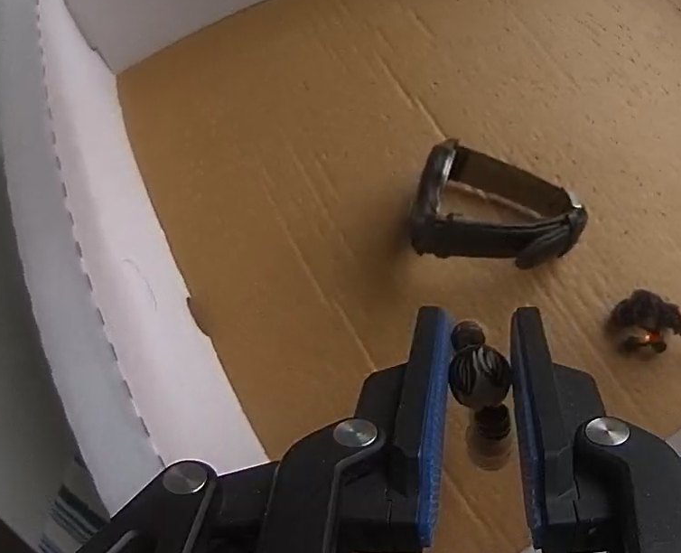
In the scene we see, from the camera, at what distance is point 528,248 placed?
208 mm

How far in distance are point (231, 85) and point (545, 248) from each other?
17.4 centimetres

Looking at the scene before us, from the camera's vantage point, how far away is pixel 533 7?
27.4cm

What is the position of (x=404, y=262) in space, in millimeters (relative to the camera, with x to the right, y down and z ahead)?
(27, -6, 238)

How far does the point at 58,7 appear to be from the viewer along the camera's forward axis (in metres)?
0.20

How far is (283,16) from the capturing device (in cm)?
28.2

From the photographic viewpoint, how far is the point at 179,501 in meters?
0.07

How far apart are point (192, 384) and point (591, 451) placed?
0.454ft

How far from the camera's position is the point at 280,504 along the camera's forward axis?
72 millimetres

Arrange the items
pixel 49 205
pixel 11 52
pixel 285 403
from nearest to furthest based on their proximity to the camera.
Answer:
1. pixel 49 205
2. pixel 11 52
3. pixel 285 403

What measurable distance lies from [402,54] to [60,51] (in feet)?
0.56

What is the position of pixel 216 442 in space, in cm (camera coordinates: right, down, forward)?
(-4.1, 5.3, 16.9)

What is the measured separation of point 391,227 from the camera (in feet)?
0.80

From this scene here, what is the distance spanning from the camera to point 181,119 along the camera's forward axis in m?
0.27

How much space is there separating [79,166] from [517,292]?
17.8 centimetres

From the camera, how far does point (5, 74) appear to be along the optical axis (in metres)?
0.16

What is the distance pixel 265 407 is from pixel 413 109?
15.3cm

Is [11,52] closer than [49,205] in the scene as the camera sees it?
No

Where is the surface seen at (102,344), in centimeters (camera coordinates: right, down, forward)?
(-6.1, 1.9, 13.2)

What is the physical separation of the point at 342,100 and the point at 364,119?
0.02 meters

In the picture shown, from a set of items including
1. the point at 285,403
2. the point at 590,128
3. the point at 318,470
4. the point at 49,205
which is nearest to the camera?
the point at 318,470

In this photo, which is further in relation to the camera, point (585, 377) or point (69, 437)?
point (69, 437)

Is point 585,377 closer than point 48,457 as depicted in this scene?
Yes
